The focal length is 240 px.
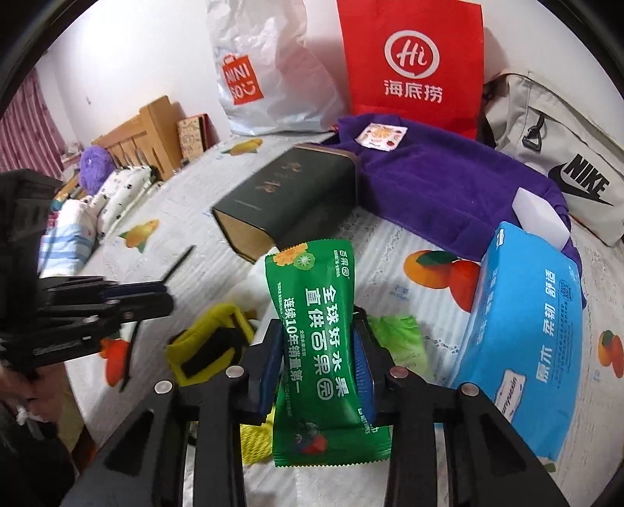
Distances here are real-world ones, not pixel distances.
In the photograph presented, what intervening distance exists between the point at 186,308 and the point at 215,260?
58 millimetres

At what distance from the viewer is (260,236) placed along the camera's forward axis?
0.537 ft

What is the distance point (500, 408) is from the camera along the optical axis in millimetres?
71

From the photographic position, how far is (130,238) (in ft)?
0.910

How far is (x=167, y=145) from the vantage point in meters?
0.690

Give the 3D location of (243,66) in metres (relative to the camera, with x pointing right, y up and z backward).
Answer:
(-0.120, 0.326, -0.278)

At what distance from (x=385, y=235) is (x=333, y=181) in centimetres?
7.3

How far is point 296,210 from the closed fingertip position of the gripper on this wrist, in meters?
0.086

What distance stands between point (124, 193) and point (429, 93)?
1.225m

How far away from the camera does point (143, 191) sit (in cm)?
88.5

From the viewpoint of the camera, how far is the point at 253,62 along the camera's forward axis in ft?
0.884

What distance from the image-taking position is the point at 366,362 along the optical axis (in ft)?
0.281

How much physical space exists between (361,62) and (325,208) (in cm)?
30.7

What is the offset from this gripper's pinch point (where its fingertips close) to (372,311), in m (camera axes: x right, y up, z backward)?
(0.041, 0.002, -0.047)

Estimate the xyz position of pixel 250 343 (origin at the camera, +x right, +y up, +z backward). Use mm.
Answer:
(-42, -49, -140)

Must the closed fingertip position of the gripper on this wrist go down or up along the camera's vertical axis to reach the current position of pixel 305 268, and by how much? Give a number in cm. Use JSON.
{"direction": "up", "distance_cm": 3.5}

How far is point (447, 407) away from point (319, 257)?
9.7 cm

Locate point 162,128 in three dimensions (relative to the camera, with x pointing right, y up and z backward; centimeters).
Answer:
(-56.9, 50.4, -63.8)

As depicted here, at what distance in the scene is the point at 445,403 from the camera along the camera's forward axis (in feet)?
0.210

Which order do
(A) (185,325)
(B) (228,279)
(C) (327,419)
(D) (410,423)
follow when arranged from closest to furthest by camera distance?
(D) (410,423), (C) (327,419), (A) (185,325), (B) (228,279)

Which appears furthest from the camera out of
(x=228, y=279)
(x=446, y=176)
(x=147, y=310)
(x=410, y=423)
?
(x=446, y=176)

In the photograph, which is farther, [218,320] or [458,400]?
[218,320]

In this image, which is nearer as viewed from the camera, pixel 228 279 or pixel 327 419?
pixel 327 419

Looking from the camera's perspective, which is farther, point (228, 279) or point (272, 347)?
point (228, 279)

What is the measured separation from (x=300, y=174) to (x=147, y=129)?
2.952 ft

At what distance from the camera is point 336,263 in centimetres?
12.8

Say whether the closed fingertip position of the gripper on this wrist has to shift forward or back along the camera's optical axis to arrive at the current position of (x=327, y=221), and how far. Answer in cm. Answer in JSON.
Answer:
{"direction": "forward", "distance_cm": 7.4}
